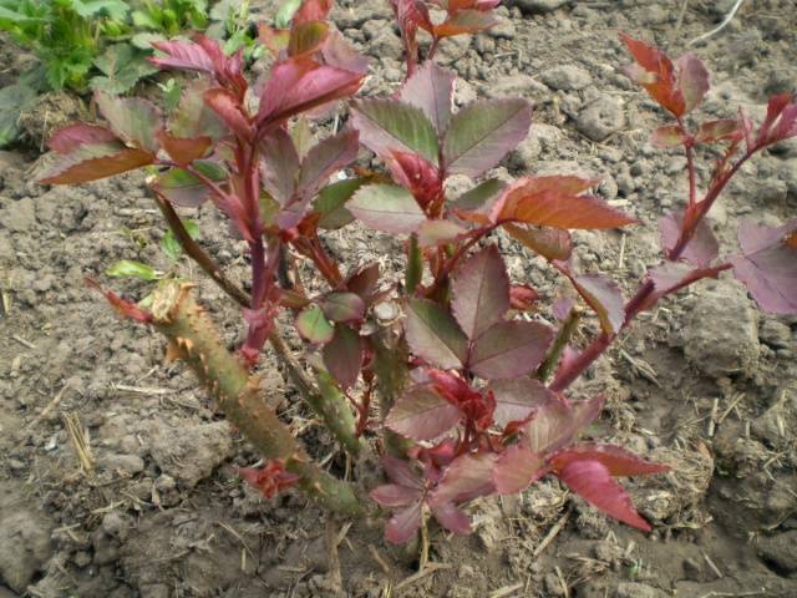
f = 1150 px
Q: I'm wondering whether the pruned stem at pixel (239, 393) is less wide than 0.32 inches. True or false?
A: false
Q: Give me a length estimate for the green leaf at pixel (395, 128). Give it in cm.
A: 3.3
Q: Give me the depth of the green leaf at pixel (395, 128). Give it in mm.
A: 415
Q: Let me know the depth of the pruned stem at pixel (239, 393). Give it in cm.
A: 46.4
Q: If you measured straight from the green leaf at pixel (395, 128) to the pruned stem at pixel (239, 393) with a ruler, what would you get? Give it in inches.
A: 5.0
